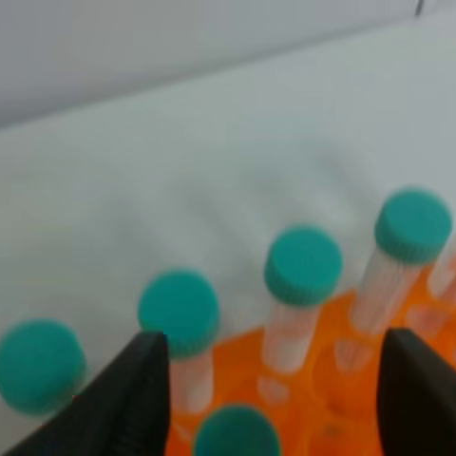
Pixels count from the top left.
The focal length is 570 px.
gripper has to go left to reach the test tube @ (x=180, y=304)? -> yep
The teal screw cap @ (x=38, y=361): lateral and vertical shift needed to align the TCP? -> left by 5 centimeters / up by 1 centimeter
